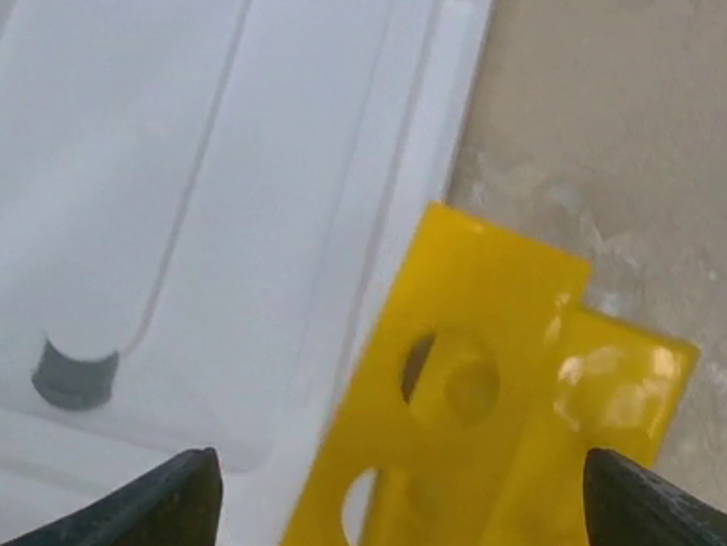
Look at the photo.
Pixel (628,96) appears at a camera distance of 265 millimetres.
Pixel (617,262) is at a depth of 256 millimetres.
The range from the camera to pixel (71,526) is 100 millimetres.
Pixel (178,182) has a depth from the camera of 286 millimetres.
From where the picture was taken, pixel (604,459) is about 133 millimetres away.
From the lens, pixel (245,167) is about 282 millimetres away.
